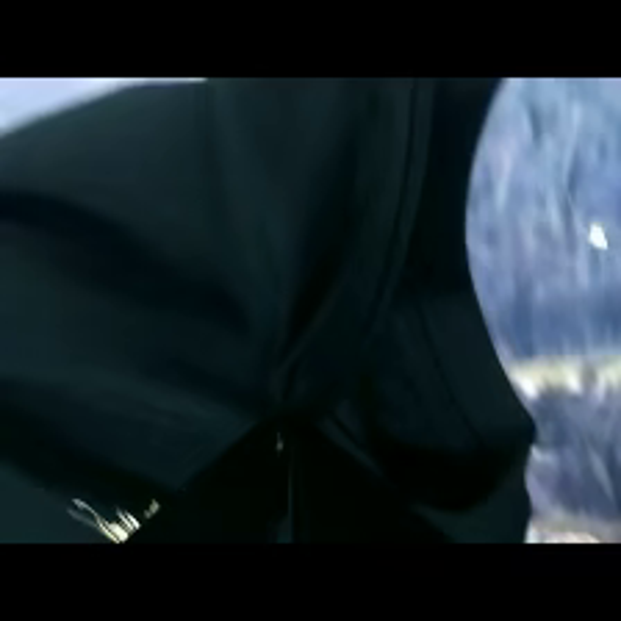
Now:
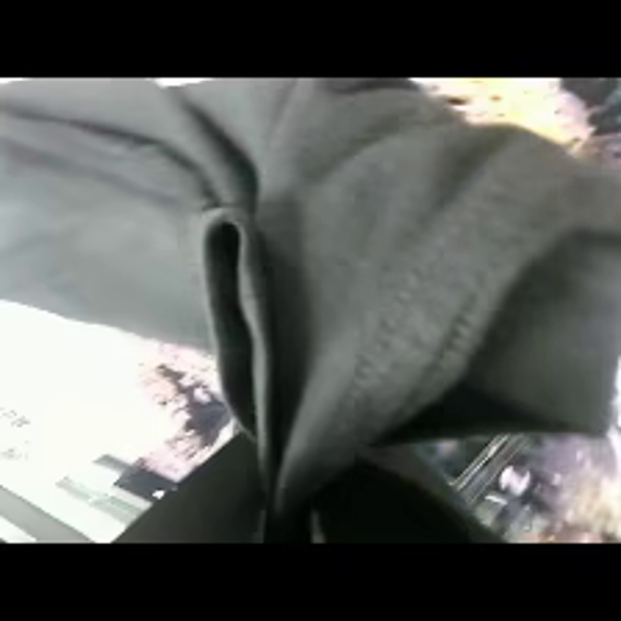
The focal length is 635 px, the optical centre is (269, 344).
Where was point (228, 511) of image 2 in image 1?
on the gripper
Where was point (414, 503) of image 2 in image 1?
on the gripper
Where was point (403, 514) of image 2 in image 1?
on the gripper
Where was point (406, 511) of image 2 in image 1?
on the gripper
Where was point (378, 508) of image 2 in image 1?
on the gripper
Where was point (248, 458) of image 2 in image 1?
on the gripper
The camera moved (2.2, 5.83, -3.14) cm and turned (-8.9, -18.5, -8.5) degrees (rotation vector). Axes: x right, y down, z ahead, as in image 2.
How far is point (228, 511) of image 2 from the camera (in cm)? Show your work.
Match in image 1: it moves with the camera, so can't triangulate
Estimated depth ≈ 11.1 cm
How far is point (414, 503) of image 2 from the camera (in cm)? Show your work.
Match in image 1: it moves with the camera, so can't triangulate
Estimated depth ≈ 11.5 cm
